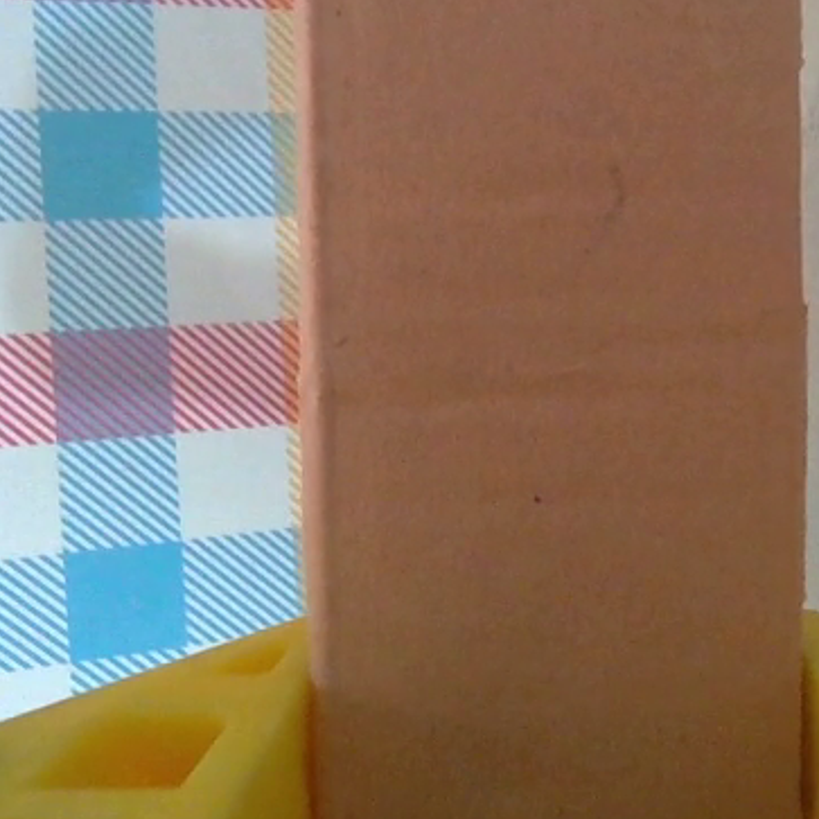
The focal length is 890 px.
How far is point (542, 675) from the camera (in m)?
0.07
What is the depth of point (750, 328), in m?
0.07
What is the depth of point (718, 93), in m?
0.07
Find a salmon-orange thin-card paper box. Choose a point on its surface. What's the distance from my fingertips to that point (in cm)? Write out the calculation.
Where the fingertips would meet: pixel (558, 657), depth ≈ 9.3 cm
Salmon-orange thin-card paper box: pixel (551, 389), depth ≈ 7.3 cm
Forward = object depth - fingertip depth = 7.3 - 9.3 = -2.0 cm
Right of the fingertips ≈ -0.1 cm
Down from the fingertips ≈ -3.0 cm
Straight-line distance = sqrt(forward^2 + right^2 + down^2) = sqrt((-2.0)^2 + (-0.1)^2 + (-3.0)^2) = 3.6 cm
